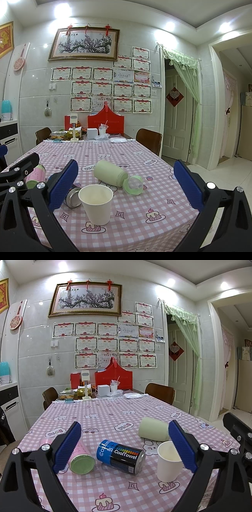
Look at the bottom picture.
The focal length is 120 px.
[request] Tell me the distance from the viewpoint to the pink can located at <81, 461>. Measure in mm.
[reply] 220 millimetres.
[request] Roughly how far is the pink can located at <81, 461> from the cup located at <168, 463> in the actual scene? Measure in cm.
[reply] 19.0 centimetres.
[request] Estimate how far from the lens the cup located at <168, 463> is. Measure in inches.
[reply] 7.3 inches.
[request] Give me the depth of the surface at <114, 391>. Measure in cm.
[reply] 104.6 centimetres.
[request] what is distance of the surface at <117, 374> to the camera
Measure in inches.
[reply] 50.9 inches.
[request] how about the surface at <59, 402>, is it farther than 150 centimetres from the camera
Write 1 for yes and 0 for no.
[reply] 0
